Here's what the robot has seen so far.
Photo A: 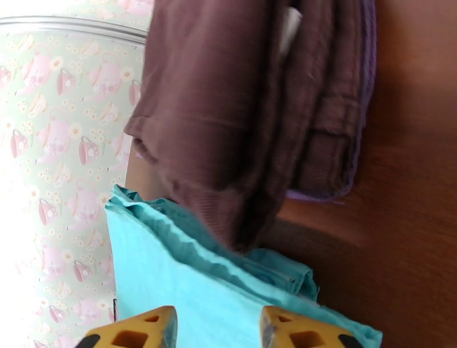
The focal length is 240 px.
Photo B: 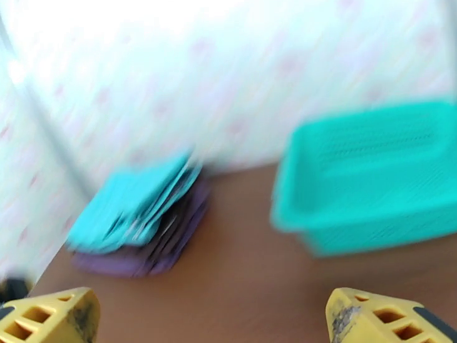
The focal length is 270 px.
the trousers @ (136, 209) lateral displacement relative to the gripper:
0.16 metres left
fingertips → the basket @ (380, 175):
0.41 metres
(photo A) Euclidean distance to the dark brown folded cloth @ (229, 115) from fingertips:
0.07 metres
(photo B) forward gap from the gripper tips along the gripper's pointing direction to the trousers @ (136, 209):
0.33 metres
